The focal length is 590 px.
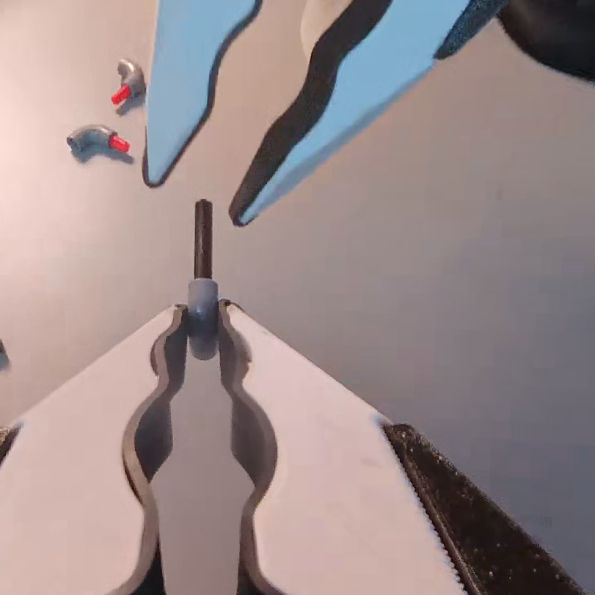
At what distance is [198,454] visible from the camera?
0.187 metres

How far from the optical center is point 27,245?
0.225 m

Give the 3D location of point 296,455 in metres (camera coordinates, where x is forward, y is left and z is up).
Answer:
(0.089, 0.001, -0.025)

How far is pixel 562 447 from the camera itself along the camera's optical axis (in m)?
0.209

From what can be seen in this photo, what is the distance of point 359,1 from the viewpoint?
0.159m

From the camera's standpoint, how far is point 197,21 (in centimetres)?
13.9

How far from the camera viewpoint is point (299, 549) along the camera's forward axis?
73 millimetres

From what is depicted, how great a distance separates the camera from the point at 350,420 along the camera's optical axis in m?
0.098

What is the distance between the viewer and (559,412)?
0.710 feet

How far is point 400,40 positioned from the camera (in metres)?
0.154
